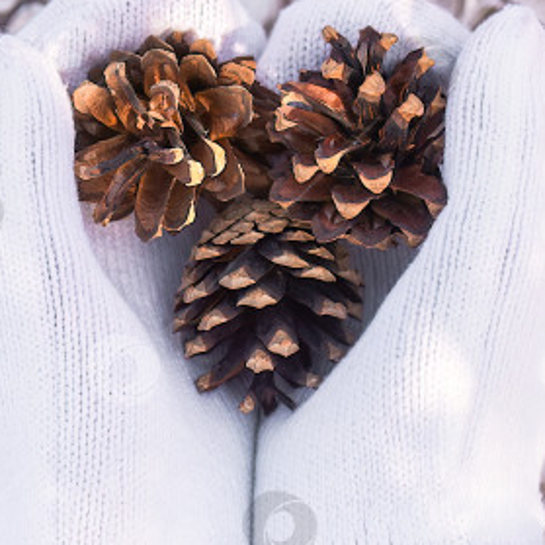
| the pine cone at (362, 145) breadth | 4.4 centimetres. |
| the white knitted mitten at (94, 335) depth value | 35.3 centimetres. |
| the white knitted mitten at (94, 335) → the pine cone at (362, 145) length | 9.5 centimetres. |
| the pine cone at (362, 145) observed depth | 33.7 centimetres. |
